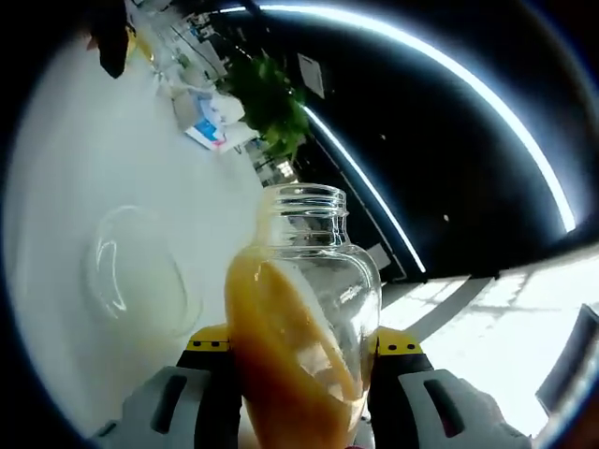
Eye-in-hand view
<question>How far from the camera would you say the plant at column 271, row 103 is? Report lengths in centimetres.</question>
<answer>44.0 centimetres</answer>
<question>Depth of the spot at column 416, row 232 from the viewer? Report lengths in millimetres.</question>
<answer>3573 millimetres</answer>
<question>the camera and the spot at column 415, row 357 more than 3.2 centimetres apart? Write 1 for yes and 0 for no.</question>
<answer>1</answer>
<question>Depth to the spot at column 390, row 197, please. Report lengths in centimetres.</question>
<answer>380.7 centimetres</answer>
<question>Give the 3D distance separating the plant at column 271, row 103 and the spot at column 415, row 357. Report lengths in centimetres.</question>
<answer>55.9 centimetres</answer>
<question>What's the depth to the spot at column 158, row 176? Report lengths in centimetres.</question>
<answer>17.5 centimetres</answer>
